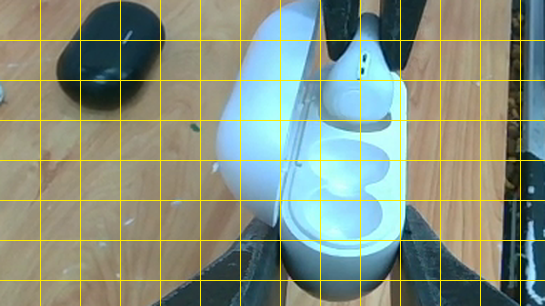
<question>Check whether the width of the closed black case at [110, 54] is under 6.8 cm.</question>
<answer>Yes.</answer>
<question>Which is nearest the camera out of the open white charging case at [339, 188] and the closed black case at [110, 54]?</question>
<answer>Pretty sure it's the open white charging case.</answer>
